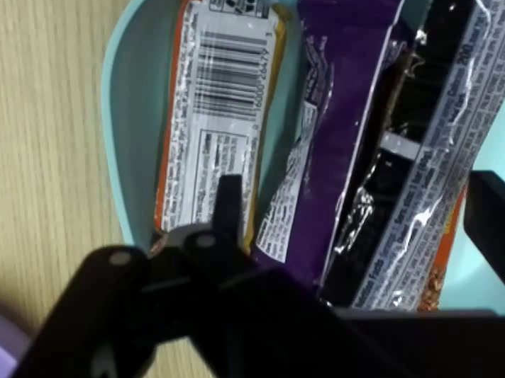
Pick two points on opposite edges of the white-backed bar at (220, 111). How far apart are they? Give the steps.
True size ≈ 3.7 cm
Endpoints: (169, 103), (264, 119)
Size in the image = √((264 - 169)² + (119 - 103)²) = 96 px
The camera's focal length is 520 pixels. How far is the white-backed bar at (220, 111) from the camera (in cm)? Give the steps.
Distance = focal length × true size / size in the image = 520 × 3.7 / 96 = 20.0 cm
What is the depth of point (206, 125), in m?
0.202
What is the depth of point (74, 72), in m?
0.233
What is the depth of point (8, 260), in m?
0.263
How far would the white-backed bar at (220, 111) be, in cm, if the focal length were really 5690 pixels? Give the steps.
Distance = focal length × true size / size in the image = 5690 × 3.7 / 96 = 219.3 cm
